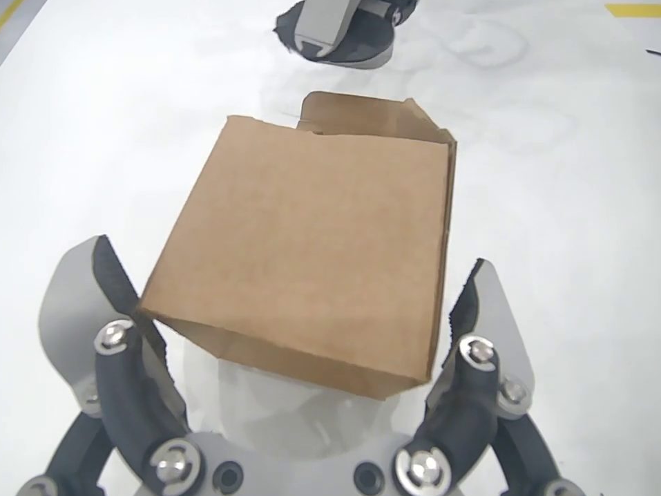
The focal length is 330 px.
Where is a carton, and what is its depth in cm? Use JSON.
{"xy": [310, 249], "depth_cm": 9.4}
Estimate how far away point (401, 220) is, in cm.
9.7
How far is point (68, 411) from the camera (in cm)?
15.3
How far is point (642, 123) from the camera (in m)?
0.213
